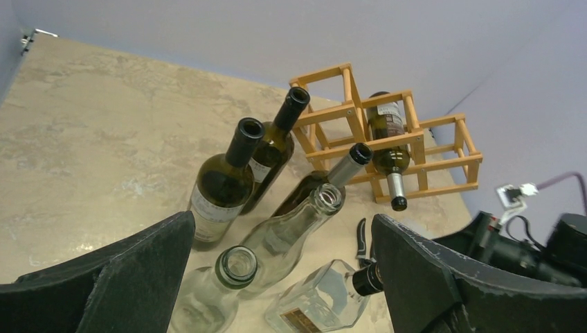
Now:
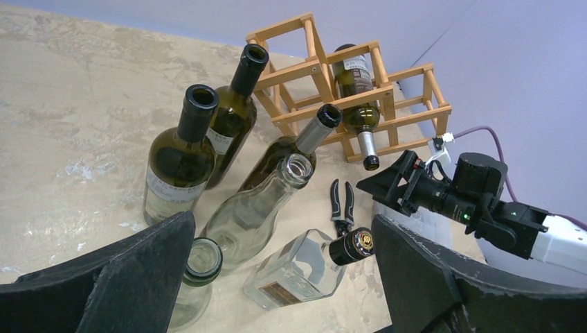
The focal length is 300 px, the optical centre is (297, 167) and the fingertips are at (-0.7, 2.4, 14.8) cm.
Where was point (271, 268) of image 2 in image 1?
[294, 295]
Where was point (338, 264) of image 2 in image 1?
[361, 294]
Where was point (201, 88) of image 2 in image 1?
[251, 121]
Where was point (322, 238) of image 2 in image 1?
[346, 268]
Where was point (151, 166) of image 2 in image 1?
[198, 186]
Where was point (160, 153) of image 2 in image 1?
[207, 175]
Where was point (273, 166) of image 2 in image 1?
[305, 196]
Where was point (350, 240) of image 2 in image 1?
[373, 271]
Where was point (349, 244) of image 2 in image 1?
[372, 274]
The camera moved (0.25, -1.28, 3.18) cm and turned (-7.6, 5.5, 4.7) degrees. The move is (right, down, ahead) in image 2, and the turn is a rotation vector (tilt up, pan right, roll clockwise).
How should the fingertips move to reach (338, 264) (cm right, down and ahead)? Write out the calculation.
Match in image 1: (361, 294)
Lens distortion: small
Corrected for the turn = (361, 294) rotated by (7.6, -5.5, -4.7) degrees = (337, 244)
Parallax in y = 244 - 264 = -20 px
Pixels from centre = 244 - 167 = 77 px
Depth = (focal length * move down - pixels from centre * move ahead) / parallax = (300 * (-1.28) - 77 * 3.18) / (-20) = (-384 - 244.86) / (-20) = -628.86 / (-20) = 31.4 cm
Right of the camera = (x - centre x) * depth / focal length = (338 - 297) * 31.4 / 300 = 4.3 cm
Down from the camera = (y - centre y) * depth / focal length = (264 - 167) * 31.4 / 300 = 10.2 cm
Offset = (right, down, depth) - fingertips = (4.3, 10.2, 31.4) - (-0.7, 2.4, 14.8) = (5.0, 7.8, 16.6) cm
Between the fingers? no
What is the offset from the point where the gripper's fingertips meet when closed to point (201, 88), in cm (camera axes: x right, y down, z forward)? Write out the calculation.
Match in image 1: (251, 121)
Lens distortion: small
Corrected for the turn = (251, 121) rotated by (7.6, -5.5, -4.7) degrees = (214, 83)
Parallax in x = 214 - 201 = 13 px
Pixels from centre = 214 - 297 = -83 px
Depth = (focal length * move right - pixels from centre * move ahead) / parallax = (300 * 0.25 - (-83) * 3.18) / 13 = (75 - (-263.94)) / 13 = 338.94 / 13 = 26.1 cm
Right of the camera = (x - centre x) * depth / focal length = (201 - 297) * 26.1 / 300 = -8.4 cm
Down from the camera = (y - centre y) * depth / focal length = (88 - 167) * 26.1 / 300 = -6.9 cm
Offset = (right, down, depth) - fingertips = (-8.4, -6.9, 26.1) - (-0.7, 2.4, 14.8) = (-7.7, -9.3, 11.3) cm
Between the fingers? no
